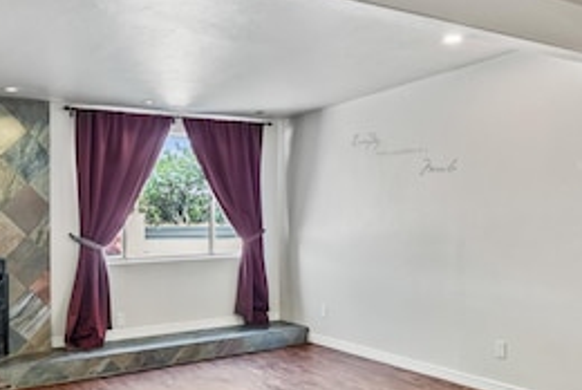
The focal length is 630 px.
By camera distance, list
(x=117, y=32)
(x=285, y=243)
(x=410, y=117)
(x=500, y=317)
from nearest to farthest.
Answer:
(x=117, y=32)
(x=500, y=317)
(x=410, y=117)
(x=285, y=243)

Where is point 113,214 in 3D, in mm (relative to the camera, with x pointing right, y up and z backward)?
(-1672, -181, -5873)

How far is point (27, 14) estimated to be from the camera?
3260 mm

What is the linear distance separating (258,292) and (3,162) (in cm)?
282

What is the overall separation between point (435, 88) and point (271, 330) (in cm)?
287

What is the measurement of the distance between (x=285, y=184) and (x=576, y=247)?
137 inches

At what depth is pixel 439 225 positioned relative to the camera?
5.02 meters

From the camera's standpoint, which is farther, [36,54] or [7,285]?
[7,285]

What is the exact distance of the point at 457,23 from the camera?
9.53ft

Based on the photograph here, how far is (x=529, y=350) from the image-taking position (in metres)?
4.32

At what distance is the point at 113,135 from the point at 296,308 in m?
2.63

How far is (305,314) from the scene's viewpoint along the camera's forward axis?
6614 millimetres

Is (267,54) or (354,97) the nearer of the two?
(267,54)

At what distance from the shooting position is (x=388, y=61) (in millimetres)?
4549

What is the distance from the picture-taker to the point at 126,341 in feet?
19.1

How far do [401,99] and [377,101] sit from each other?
13.0 inches

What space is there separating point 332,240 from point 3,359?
3121 millimetres

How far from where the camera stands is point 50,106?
5671mm

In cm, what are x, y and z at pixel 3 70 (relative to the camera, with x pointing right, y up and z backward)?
(-205, 89, -447)

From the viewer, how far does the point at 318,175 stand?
642 cm

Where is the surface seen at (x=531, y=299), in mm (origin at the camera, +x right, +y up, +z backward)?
(1652, -716, -4304)

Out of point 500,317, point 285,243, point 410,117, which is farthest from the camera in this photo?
point 285,243

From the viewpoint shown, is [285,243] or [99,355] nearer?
[99,355]
